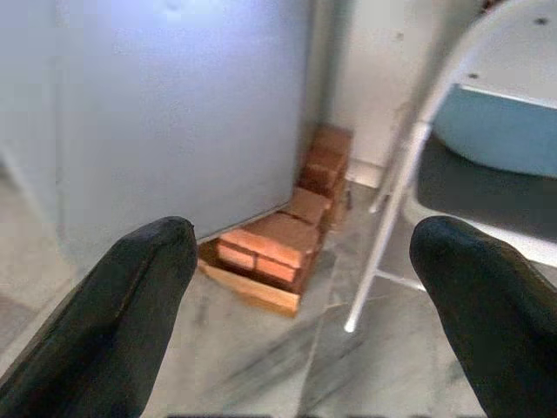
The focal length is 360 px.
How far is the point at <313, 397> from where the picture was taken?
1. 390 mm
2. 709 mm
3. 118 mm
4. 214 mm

2. 709 mm

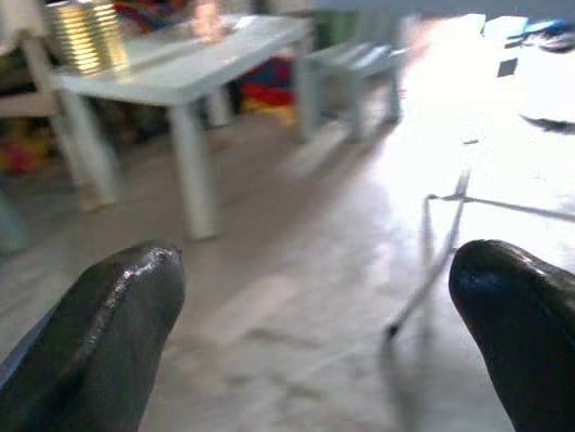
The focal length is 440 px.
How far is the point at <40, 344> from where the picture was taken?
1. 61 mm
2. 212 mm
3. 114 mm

1. 61 mm

